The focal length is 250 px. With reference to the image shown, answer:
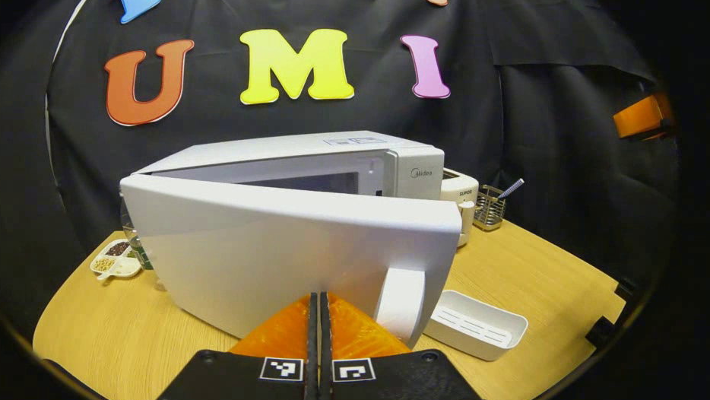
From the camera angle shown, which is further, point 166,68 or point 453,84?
point 453,84

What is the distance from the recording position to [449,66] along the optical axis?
0.74 meters

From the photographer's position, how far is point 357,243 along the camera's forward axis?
0.13 m

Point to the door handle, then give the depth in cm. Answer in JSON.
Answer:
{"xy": [401, 300], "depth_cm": 11.3}

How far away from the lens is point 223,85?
1.792ft

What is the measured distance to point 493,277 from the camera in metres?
0.38

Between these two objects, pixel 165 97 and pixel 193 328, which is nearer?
pixel 193 328

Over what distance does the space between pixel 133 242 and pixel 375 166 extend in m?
0.40

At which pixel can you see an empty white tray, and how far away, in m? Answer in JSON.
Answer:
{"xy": [477, 323], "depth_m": 0.269}

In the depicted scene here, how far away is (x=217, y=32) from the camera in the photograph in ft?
1.54

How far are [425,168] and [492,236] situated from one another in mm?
373

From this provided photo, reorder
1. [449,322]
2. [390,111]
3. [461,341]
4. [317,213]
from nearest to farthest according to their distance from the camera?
1. [317,213]
2. [461,341]
3. [449,322]
4. [390,111]

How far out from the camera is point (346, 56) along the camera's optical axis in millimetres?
664

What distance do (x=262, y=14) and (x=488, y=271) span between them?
0.98 m

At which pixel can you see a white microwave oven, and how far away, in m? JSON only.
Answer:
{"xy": [367, 160], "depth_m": 0.296}

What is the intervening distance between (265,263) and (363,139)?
29.0 centimetres

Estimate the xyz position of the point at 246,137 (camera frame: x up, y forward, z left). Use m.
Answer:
(0.205, 0.628, 0.309)

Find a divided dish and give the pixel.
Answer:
[115,262]

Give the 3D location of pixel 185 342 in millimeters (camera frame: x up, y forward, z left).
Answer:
(-230, 217, 221)

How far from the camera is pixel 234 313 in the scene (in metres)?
0.20

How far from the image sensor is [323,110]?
69.8cm

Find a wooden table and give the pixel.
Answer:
(132, 338)
